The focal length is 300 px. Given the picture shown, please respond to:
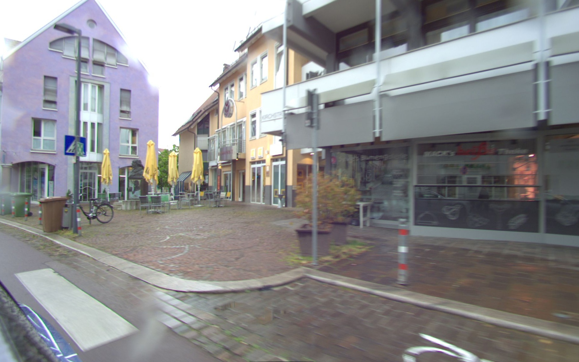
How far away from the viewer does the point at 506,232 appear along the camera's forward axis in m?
7.21

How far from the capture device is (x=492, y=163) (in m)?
9.09

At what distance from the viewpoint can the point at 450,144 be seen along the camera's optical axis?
31.5ft

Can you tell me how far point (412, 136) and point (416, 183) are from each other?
1.92m

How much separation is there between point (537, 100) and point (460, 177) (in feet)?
14.9

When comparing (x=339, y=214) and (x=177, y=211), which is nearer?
(x=339, y=214)

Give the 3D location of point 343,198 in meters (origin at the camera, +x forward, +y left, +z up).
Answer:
(5.89, -1.13, -0.35)

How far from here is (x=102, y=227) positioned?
399 inches

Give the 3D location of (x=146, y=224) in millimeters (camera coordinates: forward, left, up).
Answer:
(10701, 4933, -1548)

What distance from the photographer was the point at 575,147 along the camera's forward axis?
21.9 ft

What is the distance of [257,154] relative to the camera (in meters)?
20.4

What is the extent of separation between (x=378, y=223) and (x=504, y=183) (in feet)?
12.6

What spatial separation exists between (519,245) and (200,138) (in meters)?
28.9

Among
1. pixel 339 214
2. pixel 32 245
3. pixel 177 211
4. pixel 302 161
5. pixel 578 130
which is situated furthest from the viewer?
pixel 302 161

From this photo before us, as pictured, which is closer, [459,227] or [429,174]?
[459,227]

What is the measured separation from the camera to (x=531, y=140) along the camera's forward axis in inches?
319

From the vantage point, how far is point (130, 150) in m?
23.3

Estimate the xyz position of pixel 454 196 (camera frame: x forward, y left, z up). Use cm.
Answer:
(930, -524, -51)

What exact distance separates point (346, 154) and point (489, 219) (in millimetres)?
5045

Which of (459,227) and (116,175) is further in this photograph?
(116,175)

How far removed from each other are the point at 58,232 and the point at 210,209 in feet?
26.8

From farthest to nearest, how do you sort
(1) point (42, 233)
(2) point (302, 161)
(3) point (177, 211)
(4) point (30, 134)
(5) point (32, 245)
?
(4) point (30, 134) → (2) point (302, 161) → (3) point (177, 211) → (1) point (42, 233) → (5) point (32, 245)

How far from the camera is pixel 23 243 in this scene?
7.61 meters
